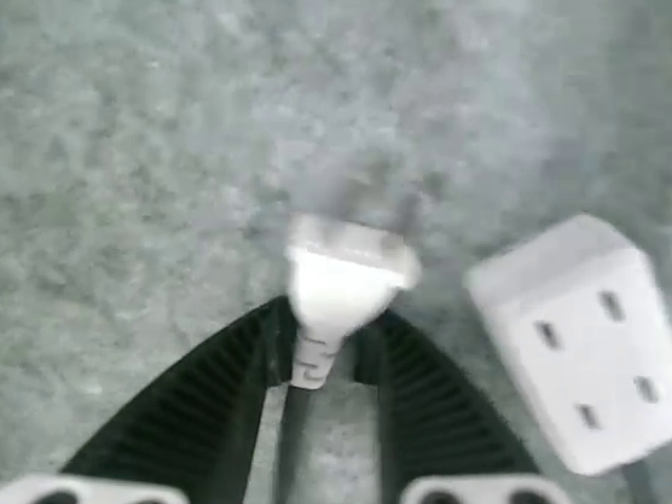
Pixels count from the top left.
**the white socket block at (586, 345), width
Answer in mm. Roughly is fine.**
31 mm

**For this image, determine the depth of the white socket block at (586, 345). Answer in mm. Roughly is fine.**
101 mm

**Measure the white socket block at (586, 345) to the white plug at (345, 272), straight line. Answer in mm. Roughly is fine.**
46 mm

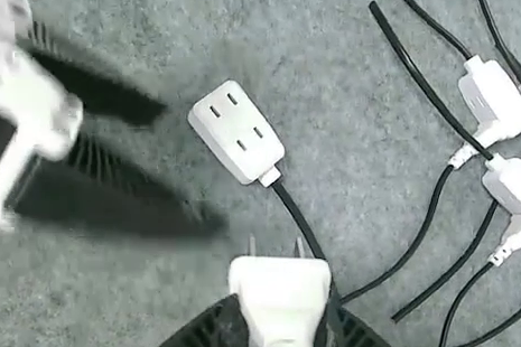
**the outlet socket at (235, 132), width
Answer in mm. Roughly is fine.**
33 mm

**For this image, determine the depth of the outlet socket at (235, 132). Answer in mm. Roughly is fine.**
266 mm

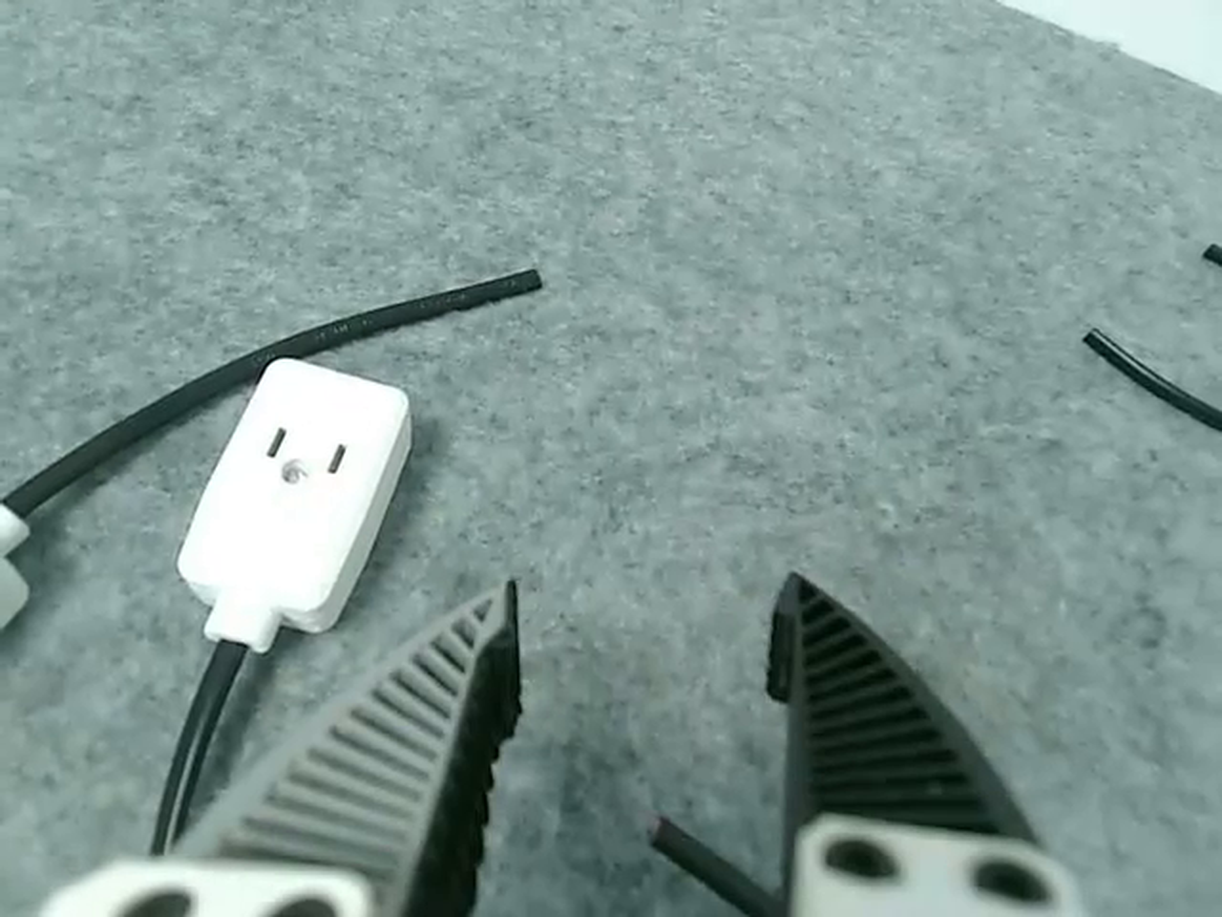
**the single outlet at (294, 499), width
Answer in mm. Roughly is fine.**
31 mm

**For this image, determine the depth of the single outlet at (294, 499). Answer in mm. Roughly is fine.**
159 mm

